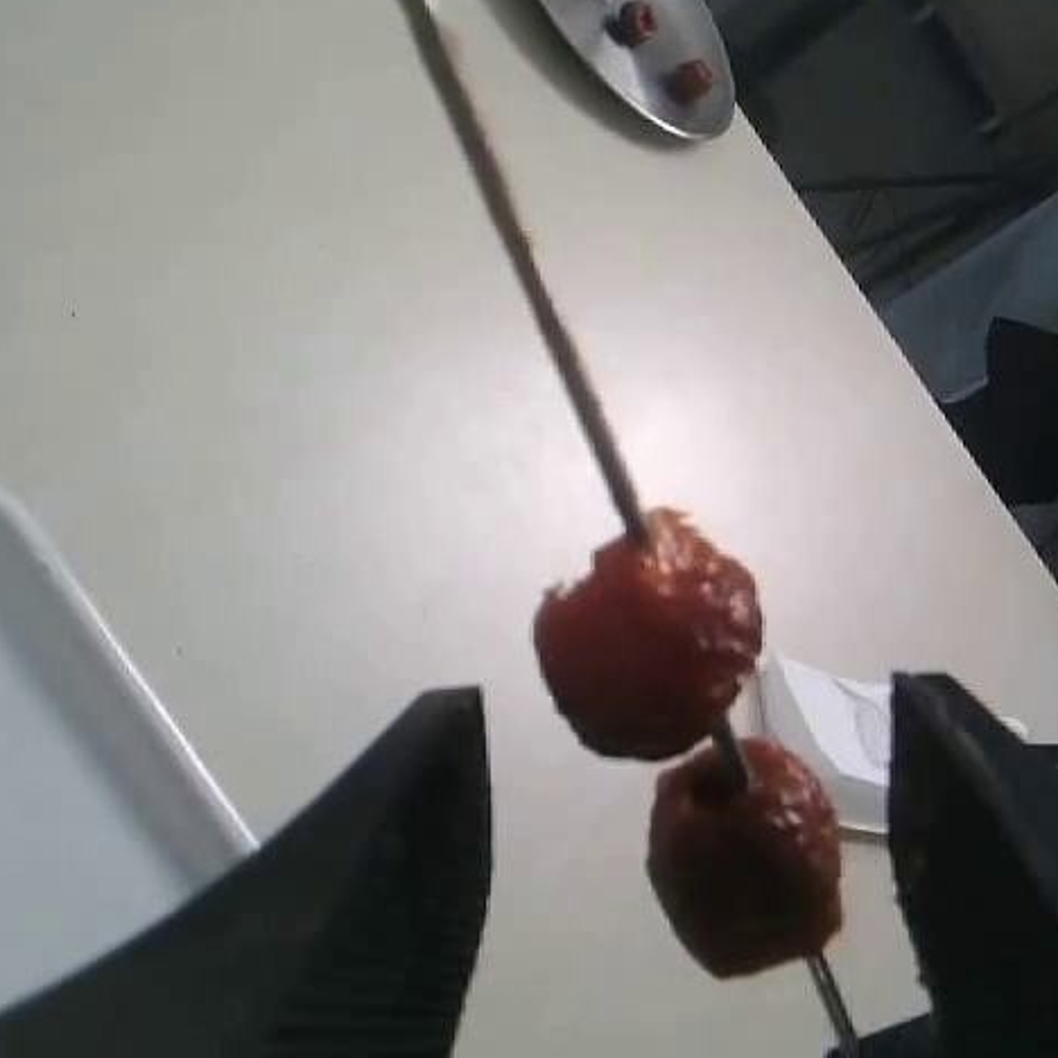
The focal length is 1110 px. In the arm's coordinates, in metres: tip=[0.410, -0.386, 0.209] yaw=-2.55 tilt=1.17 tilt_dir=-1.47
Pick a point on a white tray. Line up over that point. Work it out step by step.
White tray: pixel (91, 819)
Going straight down, the gripper lands at: (687, 761)
Error right in the image ≈ 0.025 m, after correcting for the viewing angle (in raw pixels, the point is left of the landing spot)
Error up in the image ≈ 0.043 m, after correcting for the viewing angle (in raw pixels, the point is below the landing spot)
Image right, in the arm's axes = (cos(yaw), sin(yaw)) = (cos(-2.55), sin(-2.55)) = (-0.830, -0.558)
Image up, in the arm's axes = (-sin(yaw), cos(yaw)) = (0.558, -0.830)
Move = error right · image right + error up · image up = 0.025 · (-0.830, -0.558) + 0.043 · (0.558, -0.830) = (0.003, -0.050) m
Target = tip + move = (0.410, -0.386) + (0.003, -0.050) = (0.413, -0.436) m
Length of the move = √(0.003² + (-0.050)²) = 0.050 m
Already lined up (within 0.02 m)? 0.050 ≥ 0.02, so no
